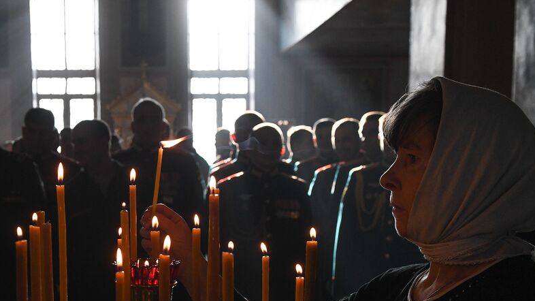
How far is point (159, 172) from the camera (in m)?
1.200
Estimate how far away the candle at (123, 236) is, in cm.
125.0
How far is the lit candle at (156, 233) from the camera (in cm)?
122.6
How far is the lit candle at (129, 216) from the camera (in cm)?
137.8
